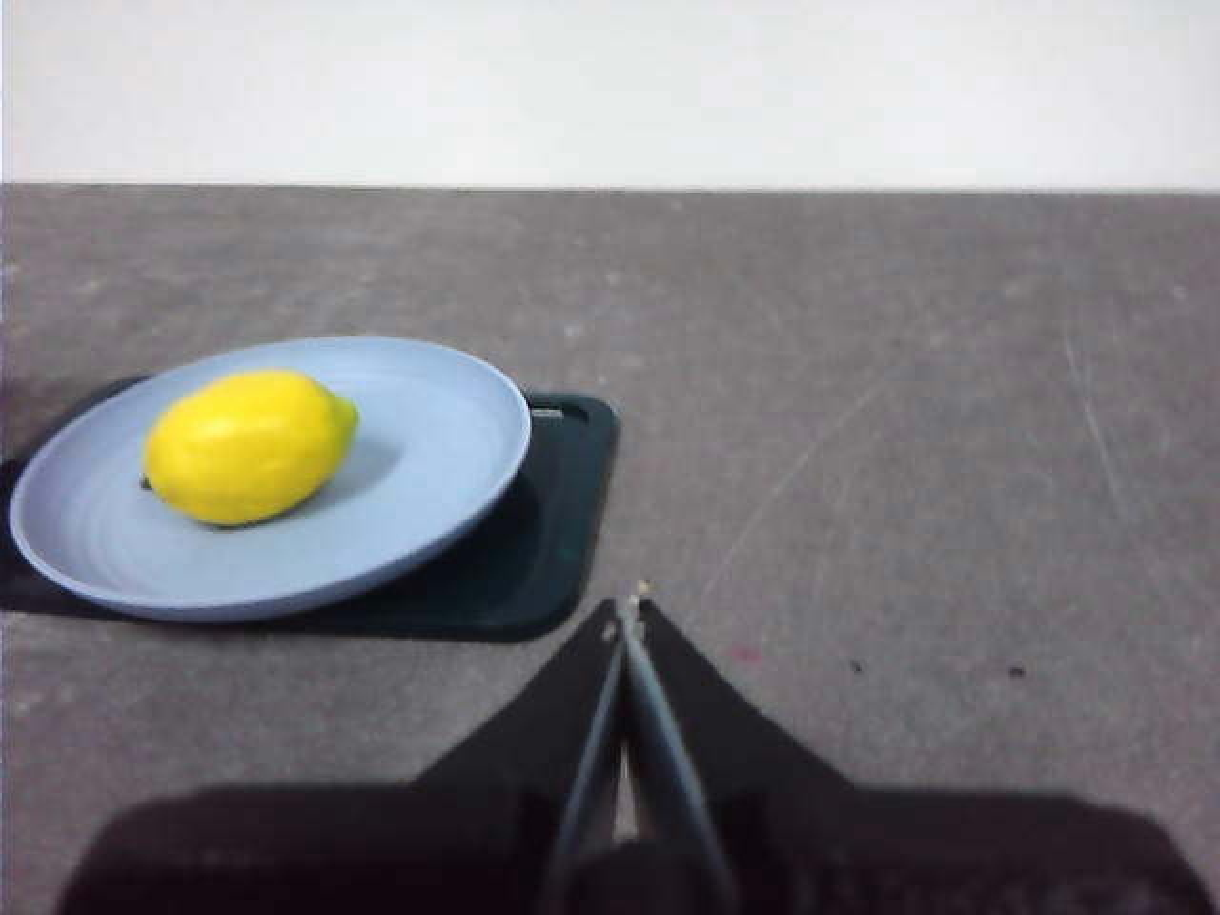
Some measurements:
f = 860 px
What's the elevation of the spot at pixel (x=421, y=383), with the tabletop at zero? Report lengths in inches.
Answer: 0.7
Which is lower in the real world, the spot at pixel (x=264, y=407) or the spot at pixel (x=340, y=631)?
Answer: spot at pixel (x=340, y=631)
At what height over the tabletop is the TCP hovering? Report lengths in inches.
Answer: 5.2
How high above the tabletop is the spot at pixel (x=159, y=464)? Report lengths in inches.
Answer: 1.7
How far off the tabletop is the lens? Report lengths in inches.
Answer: 8.9
